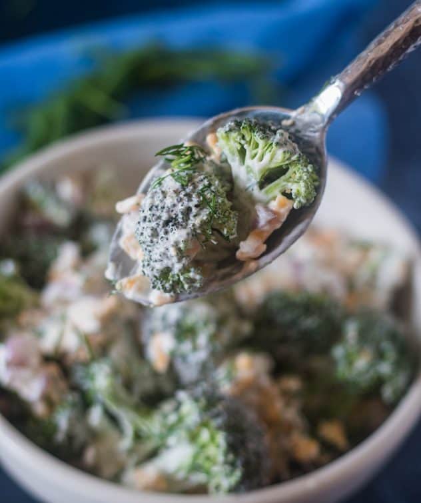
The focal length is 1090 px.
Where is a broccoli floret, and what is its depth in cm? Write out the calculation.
Pixel: (190, 432)
Edge pixels: (84, 382), (267, 471)
Apparent size = sqrt((267 - 84)**2 + (471 - 382)**2) = 203 px
Physical size ~ 5.6 cm
Distance from the camera = focal length * physical size / apparent size = 1090 * 5.6 / 203 = 30.1 cm
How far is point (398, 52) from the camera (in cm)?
24.5
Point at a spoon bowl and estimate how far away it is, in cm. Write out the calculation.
Pixel: (277, 238)
Edge pixels: (131, 298), (323, 128)
Apparent size = sqrt((323 - 131)**2 + (298 - 128)**2) = 256 px
Physical size ~ 6.1 cm
Distance from the camera = focal length * physical size / apparent size = 1090 * 6.1 / 256 = 26.0 cm
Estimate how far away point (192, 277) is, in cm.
24.1
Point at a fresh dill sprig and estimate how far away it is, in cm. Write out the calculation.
Pixel: (180, 162)
Edge pixels: (151, 186), (200, 146)
Apparent size = sqrt((200 - 151)**2 + (186 - 146)**2) = 63 px
Physical size ~ 1.4 cm
Distance from the camera = focal length * physical size / apparent size = 1090 * 1.4 / 63 = 24.2 cm
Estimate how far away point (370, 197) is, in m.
0.371
